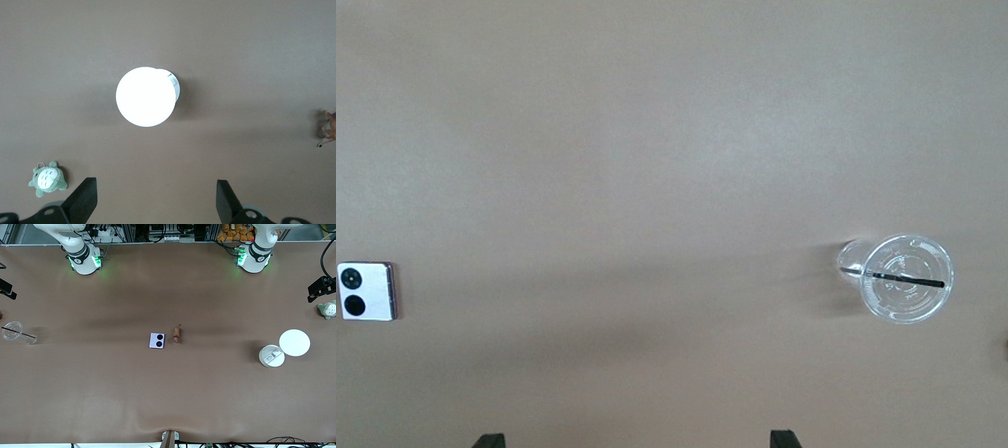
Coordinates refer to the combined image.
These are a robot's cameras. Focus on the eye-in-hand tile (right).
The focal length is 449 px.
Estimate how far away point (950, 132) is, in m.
0.579
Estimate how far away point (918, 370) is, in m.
0.638
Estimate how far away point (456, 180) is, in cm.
63.1
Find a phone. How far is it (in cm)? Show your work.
Location: (369, 289)
Opposite edges: (368, 261), (368, 320)
Span in pixels = 320 - 261 = 59 px
Actual span ≈ 8.7 cm
Depth = focal length * actual span / span in pixels = 449 * 8.7 / 59 = 66.2 cm
